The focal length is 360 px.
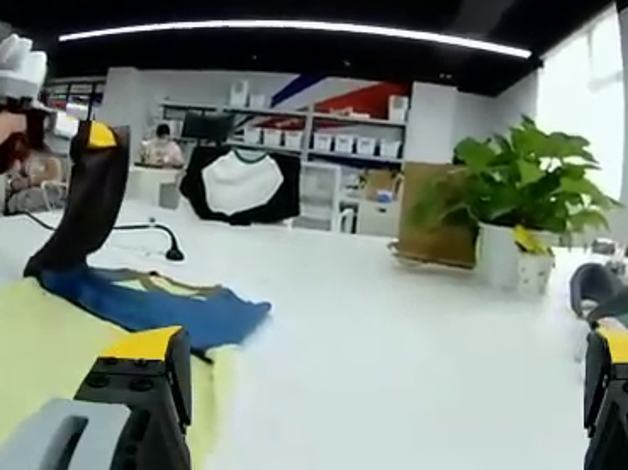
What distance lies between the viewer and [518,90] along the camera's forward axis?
4.065 meters

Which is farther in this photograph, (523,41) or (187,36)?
(187,36)

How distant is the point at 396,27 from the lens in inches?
132.91

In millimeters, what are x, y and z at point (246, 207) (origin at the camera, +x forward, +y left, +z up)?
(1269, 241, 91)

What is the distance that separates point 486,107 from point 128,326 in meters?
5.663

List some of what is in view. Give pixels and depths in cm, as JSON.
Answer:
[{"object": "brown box", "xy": [426, 218], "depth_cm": 71.1}, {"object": "white table", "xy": [409, 396], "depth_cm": 30.8}, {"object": "potted plant", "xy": [515, 201], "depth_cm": 57.4}, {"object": "dark blue garment", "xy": [155, 302], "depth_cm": 44.8}]

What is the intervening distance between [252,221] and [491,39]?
3.713 m

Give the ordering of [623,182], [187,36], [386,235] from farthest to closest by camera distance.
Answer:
[187,36]
[386,235]
[623,182]

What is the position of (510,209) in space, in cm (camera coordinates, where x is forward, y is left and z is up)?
(55.6, -33.8, 3.6)

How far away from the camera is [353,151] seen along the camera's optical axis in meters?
5.119

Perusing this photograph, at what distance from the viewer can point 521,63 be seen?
3652 millimetres

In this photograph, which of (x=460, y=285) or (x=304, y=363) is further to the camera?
(x=460, y=285)

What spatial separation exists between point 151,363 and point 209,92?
627.9cm

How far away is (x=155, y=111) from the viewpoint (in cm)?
578.5

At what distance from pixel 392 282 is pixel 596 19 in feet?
10.924

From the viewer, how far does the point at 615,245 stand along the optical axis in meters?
0.510

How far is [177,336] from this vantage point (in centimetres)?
11.6

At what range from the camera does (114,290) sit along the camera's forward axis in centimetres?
45.5
